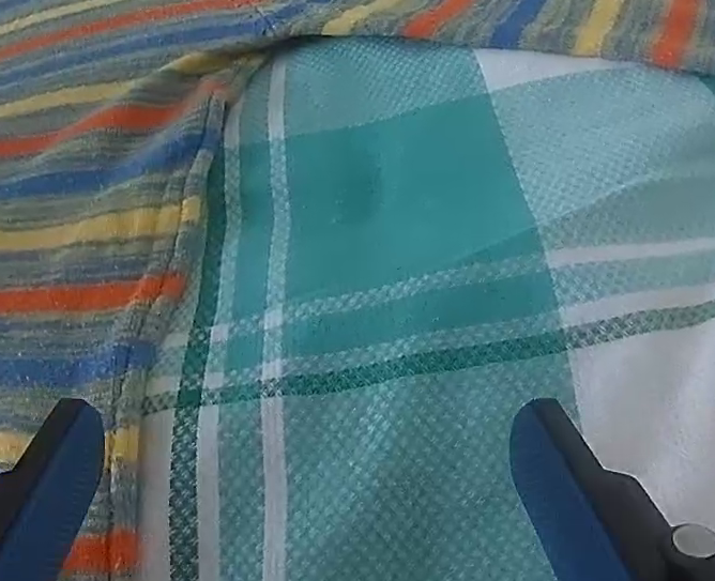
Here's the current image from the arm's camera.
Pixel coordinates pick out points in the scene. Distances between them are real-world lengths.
how far between the point at (607, 210) and the point at (609, 408)
Reply in plain English. Answer: I get 2.4 inches.
camera to the point at (60, 392) distance pls
Reply in plain English. Answer: The camera is 7.0 inches from the point at (60, 392).
Compute the norm of the vector from the point at (60, 392) to the point at (179, 240). Reply in plain English. Answer: The distance is about 2.5 inches.
If I'm looking through this camera, how far away is the point at (407, 78)? Reply in plain English. Answer: 9.0 inches or so.
Which is at a greater distance from the camera, the point at (211, 541) or the point at (179, 240)? Reply in plain English. Answer: Farther: the point at (179, 240)
When you look at this picture and think about how far things are from the camera, which would you say is nearer, the point at (607, 210) or the point at (609, 408)? Reply in plain English. Answer: The point at (609, 408), by the look of it.
the depth at the point at (213, 264)? Reply in plain English. Answer: Approximately 7.9 inches.
If you stretched a string from the point at (213, 264) straight to the point at (407, 78), how long would it be? Reply in plain English. Answer: roughly 3.8 inches
